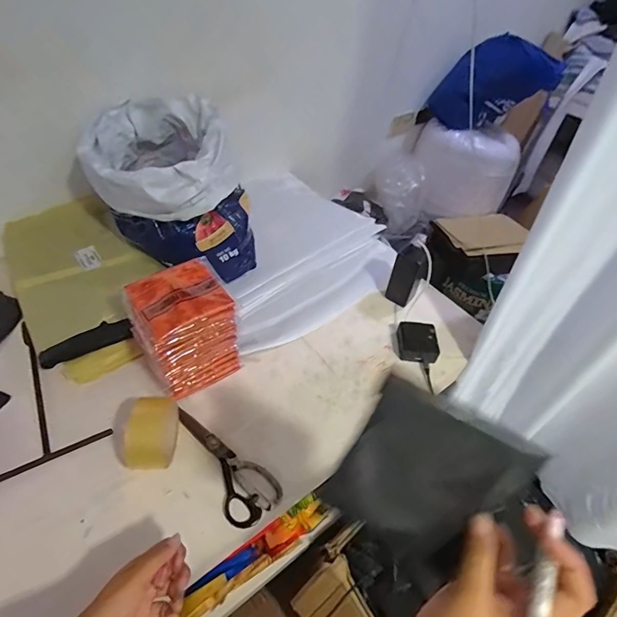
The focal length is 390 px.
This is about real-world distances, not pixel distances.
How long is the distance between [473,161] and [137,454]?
1.42 meters

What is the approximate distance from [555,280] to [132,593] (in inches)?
29.49

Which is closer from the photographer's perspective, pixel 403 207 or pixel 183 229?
pixel 183 229

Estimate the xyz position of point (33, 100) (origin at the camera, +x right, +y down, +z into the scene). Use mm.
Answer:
(-453, -343, 639)

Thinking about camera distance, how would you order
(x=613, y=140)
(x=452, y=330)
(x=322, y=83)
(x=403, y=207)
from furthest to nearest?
(x=403, y=207), (x=322, y=83), (x=452, y=330), (x=613, y=140)

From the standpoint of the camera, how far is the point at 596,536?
90.3cm

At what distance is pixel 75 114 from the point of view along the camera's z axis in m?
0.73

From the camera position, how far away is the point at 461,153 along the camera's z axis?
1.41 metres

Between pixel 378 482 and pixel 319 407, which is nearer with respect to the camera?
pixel 378 482

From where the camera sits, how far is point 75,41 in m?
0.47

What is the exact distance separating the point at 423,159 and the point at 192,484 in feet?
4.56

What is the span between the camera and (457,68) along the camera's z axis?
1300 mm

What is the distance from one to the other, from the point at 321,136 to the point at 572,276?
1101 mm

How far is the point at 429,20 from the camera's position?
1270 millimetres

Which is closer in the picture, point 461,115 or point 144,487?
point 144,487

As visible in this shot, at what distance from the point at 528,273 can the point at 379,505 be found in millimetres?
518

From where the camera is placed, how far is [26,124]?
0.76 m

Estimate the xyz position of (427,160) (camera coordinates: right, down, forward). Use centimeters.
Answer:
(45.5, -56.7, 148.7)

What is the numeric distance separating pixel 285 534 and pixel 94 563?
47.6 centimetres

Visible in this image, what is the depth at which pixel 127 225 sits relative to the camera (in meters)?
0.76

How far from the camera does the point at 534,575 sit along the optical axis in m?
0.26

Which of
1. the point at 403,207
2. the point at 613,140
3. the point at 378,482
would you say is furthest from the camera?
the point at 403,207

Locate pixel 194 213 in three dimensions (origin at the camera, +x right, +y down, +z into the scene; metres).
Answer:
(-0.216, -0.181, 0.739)
